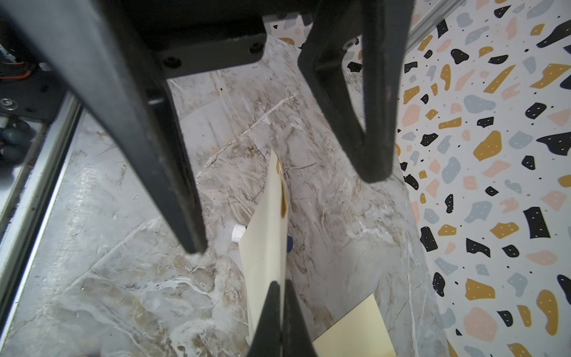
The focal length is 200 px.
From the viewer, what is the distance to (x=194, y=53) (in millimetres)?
89

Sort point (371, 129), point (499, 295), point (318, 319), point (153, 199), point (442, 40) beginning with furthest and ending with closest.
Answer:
point (442, 40)
point (499, 295)
point (318, 319)
point (371, 129)
point (153, 199)

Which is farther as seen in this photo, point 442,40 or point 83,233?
point 442,40

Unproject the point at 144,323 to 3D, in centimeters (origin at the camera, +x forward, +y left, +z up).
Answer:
(23.8, 16.3, -16.3)

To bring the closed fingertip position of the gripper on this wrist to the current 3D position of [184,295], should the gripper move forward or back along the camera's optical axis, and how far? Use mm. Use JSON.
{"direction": "forward", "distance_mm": 170}

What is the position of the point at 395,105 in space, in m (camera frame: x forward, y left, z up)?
(0.071, -0.041, 0.024)

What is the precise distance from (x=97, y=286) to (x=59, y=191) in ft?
0.39

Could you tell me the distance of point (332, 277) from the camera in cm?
36.9

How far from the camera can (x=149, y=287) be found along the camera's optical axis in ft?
0.82

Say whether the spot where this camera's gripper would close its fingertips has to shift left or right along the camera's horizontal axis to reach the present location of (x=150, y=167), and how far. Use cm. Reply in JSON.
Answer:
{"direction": "left", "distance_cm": 3.2}

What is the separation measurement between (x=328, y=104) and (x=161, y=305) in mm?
293

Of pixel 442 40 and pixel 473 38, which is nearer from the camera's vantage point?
pixel 473 38

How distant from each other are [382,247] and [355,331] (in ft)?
0.57

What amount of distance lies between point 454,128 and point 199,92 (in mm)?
607

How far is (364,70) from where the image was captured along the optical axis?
0.07 metres

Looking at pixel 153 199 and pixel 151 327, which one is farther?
pixel 151 327

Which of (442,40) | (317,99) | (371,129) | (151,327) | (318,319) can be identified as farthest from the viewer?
(442,40)

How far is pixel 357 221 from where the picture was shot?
0.44m

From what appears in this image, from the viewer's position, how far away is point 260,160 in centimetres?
38.4

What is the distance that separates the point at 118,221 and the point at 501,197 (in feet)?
2.27

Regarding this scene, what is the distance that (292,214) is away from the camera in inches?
14.85

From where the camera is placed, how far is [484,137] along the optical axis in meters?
0.45

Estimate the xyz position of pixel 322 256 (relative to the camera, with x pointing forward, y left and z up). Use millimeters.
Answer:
(375, -78, -140)

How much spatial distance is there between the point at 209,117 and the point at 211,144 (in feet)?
0.17

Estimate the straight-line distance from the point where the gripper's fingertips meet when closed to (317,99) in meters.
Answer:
0.09

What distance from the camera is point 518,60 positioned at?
0.42 metres

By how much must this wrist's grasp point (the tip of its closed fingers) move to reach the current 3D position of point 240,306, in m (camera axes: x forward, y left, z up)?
(0.194, 0.057, -0.125)
